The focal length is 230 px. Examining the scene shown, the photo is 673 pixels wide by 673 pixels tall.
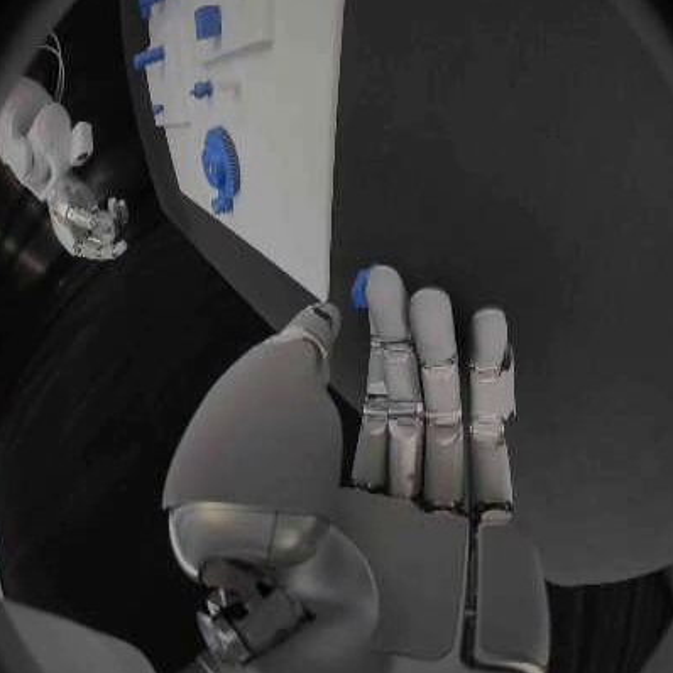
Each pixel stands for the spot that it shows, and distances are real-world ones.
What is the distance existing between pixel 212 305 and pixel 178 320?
14.5 cm

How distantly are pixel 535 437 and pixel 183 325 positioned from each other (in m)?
0.961

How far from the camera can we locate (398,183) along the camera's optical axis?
12.0 centimetres

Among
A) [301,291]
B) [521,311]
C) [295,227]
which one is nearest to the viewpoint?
[521,311]

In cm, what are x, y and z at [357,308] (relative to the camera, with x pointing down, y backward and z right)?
(-2.0, -20.0, 1.8)

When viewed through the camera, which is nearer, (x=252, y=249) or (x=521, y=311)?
(x=521, y=311)

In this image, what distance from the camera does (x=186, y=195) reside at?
0.383m

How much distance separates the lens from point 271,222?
0.705 feet

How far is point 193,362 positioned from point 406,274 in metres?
0.748

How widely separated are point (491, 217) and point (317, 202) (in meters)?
0.118

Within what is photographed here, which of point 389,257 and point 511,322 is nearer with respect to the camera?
point 511,322

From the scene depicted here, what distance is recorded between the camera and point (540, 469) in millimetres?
135

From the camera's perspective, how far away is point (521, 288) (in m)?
0.098

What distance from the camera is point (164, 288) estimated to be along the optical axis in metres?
0.860

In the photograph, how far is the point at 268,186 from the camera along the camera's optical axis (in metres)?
0.191

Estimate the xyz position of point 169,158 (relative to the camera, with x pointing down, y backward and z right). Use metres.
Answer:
(-0.298, -0.357, -0.342)

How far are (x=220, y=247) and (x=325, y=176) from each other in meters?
0.313

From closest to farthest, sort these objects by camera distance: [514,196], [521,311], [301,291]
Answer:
1. [514,196]
2. [521,311]
3. [301,291]

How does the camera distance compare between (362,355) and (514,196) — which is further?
(362,355)

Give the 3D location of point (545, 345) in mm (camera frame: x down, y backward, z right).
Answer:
(2, -100, 119)

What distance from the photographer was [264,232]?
0.761 feet

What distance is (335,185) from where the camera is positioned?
149mm
